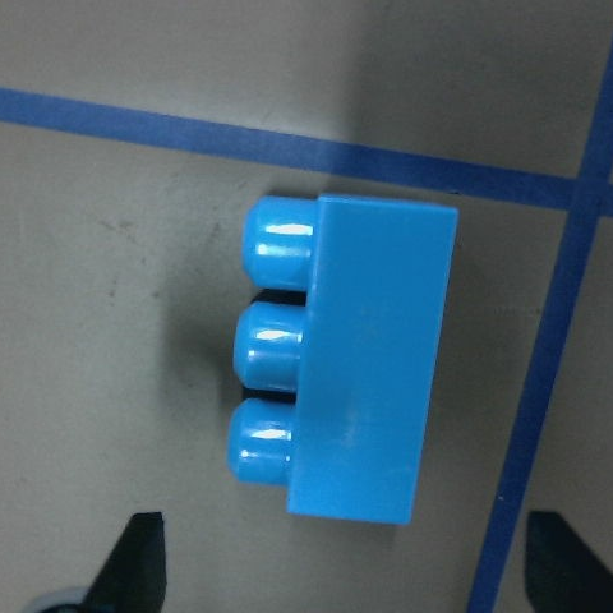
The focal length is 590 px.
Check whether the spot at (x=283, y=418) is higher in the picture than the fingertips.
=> Yes
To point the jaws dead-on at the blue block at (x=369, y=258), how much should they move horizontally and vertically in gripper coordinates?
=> 6 mm to the right, 71 mm up
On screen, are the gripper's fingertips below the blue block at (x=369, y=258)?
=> Yes
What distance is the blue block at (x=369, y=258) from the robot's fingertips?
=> Around 72 mm
